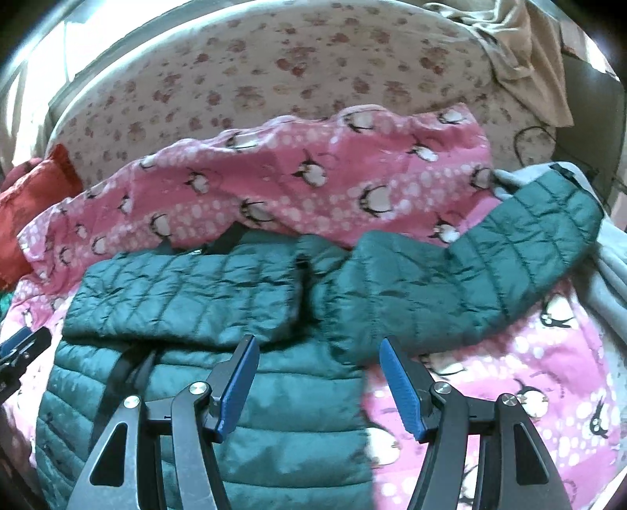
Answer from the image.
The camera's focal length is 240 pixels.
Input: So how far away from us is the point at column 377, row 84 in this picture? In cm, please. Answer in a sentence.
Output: Measured from the camera, the point at column 377, row 84 is 31.2 cm away.
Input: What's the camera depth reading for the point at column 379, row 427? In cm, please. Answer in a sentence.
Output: Seen from the camera, the point at column 379, row 427 lies at a depth of 17.6 cm.
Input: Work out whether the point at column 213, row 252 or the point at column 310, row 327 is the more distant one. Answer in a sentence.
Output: Of the pair the point at column 213, row 252 and the point at column 310, row 327, the one farther out is the point at column 213, row 252.
